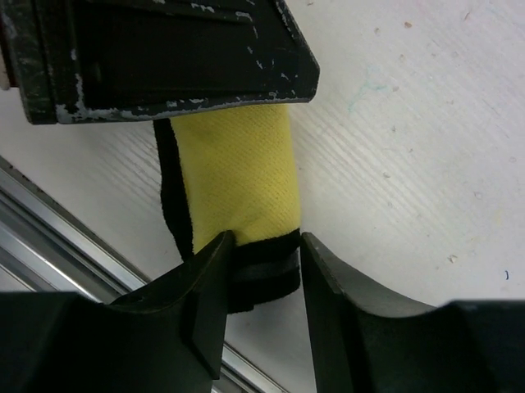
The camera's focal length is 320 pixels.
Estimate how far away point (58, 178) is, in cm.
16.8
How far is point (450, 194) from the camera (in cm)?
16.7
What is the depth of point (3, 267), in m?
0.171
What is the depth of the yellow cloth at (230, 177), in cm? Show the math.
Actual size ~ 5.1 cm
Endpoints: (184, 185), (295, 167)
Size in the image = sqrt((295 - 184)**2 + (185 - 167)**2) = 112 px
Distance = focal length * actual size / size in the image = 320 * 5.1 / 112 = 14.6 cm
